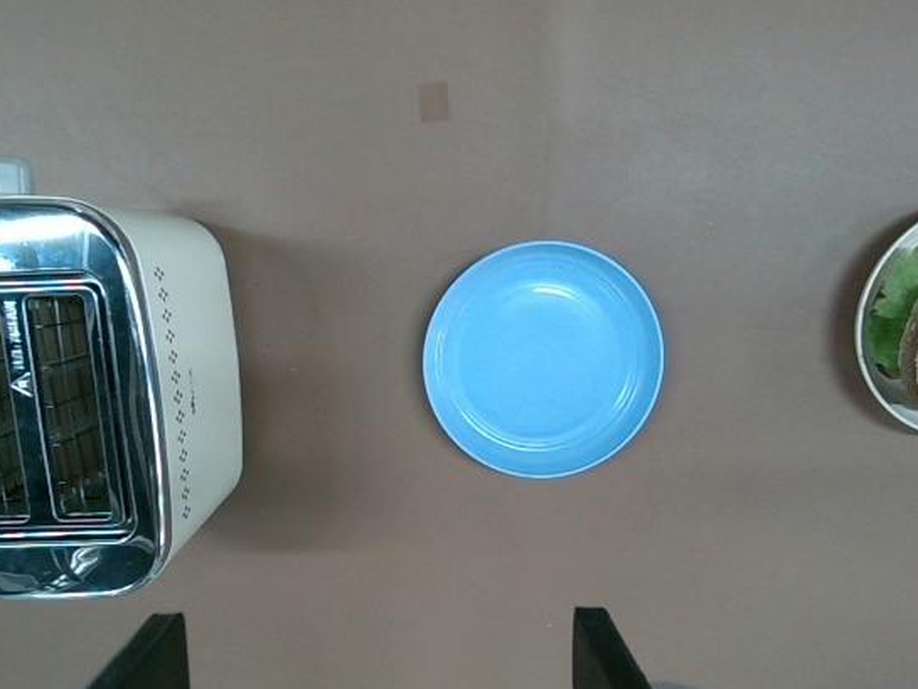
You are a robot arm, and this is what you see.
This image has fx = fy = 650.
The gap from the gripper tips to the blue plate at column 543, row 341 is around 0.413 m.
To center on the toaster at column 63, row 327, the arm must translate left.
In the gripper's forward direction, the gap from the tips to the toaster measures 0.239 m.
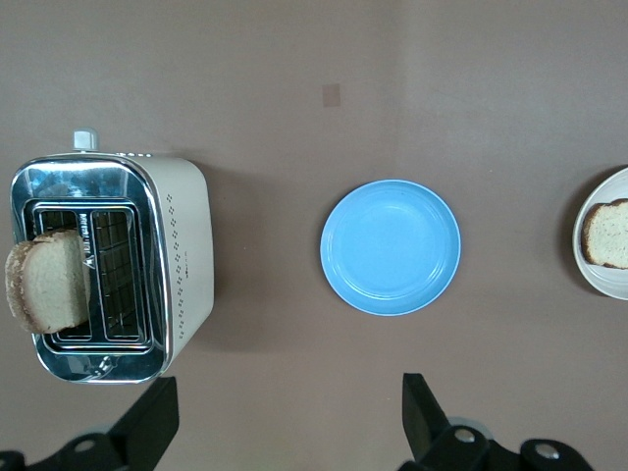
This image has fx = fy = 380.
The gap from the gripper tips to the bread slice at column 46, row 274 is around 0.324 m.
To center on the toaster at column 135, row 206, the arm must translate left.
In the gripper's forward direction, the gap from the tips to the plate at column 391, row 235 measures 0.391 m.
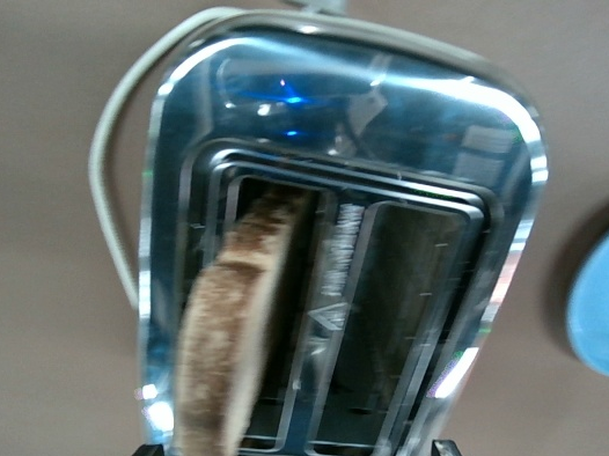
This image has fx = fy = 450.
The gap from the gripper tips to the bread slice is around 0.054 m.
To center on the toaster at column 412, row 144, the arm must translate right.
